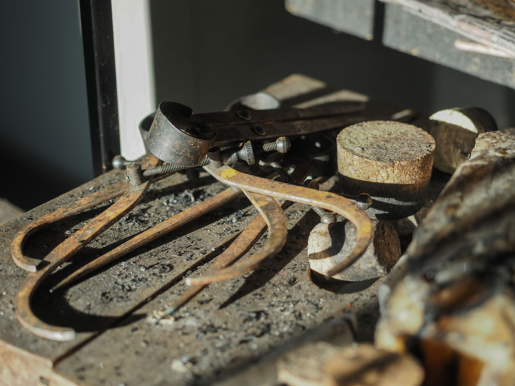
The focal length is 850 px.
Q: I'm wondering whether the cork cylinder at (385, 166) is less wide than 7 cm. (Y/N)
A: Y
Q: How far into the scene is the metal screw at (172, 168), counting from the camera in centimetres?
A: 47.3 cm
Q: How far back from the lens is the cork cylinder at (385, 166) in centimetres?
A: 45.0 cm
